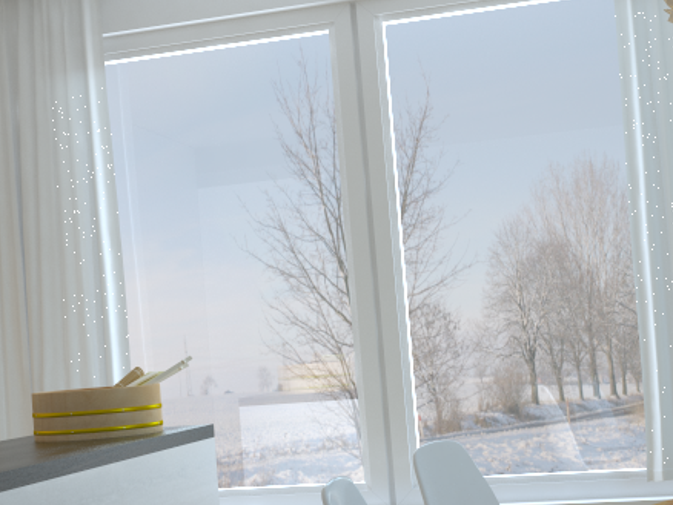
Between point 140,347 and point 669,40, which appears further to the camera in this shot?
point 140,347

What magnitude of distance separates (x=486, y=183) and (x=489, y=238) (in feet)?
0.68

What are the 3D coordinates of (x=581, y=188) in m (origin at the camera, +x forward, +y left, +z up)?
(5.02, -0.89, 0.23)

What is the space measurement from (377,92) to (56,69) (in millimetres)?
1271

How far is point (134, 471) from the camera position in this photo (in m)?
3.45

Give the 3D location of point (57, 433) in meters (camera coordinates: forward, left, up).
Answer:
(3.77, 0.78, -0.51)

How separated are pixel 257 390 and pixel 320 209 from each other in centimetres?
74

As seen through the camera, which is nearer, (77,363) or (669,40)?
(669,40)

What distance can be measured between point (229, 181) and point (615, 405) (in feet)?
5.52

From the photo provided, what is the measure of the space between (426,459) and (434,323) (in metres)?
1.79

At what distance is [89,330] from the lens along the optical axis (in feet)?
17.1

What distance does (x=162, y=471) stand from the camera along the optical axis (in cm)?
364

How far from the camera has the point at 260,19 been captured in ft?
17.3

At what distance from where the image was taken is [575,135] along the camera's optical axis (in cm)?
503

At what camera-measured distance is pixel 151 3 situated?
210 inches

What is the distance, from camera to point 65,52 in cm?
531

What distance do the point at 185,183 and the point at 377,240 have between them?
2.66ft

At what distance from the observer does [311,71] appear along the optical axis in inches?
207

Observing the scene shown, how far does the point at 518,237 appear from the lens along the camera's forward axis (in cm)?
506

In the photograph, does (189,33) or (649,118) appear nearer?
(649,118)

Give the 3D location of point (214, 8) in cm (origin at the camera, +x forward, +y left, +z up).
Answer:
(527, 47, 95)
